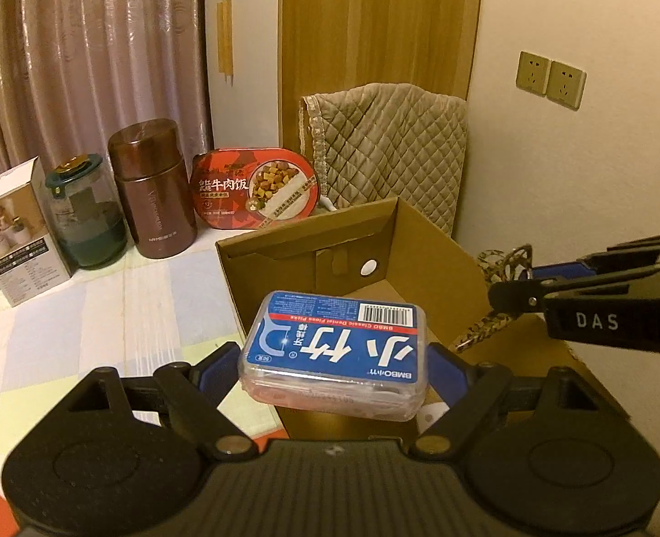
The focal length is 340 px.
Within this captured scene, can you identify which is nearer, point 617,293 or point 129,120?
point 617,293

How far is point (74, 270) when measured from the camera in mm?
448

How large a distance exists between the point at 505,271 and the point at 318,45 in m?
0.53

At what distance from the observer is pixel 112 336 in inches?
14.51

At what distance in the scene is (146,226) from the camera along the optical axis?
45.0 cm

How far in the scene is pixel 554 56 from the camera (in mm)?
500

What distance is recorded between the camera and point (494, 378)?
8.8 centimetres

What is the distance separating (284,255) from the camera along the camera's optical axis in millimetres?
352

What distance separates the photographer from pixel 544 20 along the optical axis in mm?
471

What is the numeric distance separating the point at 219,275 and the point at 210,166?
0.17m

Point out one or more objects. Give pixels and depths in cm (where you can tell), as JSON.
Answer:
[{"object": "red beef rice meal tray", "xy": [256, 188], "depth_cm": 51.3}, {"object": "glass jar", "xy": [85, 217]}, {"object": "white carton", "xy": [15, 236]}, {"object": "blue label", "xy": [336, 347], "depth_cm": 14.3}, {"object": "open cardboard box", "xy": [306, 245], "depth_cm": 35.7}, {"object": "brown flask", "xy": [154, 190], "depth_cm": 42.5}]

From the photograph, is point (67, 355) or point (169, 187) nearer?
point (67, 355)

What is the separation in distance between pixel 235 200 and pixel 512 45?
698mm

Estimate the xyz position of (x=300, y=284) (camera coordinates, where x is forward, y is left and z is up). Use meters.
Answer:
(0.389, 0.034, -0.018)

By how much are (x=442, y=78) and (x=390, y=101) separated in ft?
0.66

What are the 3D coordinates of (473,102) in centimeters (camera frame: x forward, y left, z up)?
(74.6, -36.9, 42.6)

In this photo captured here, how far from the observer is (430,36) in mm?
598

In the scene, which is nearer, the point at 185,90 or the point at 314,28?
the point at 314,28
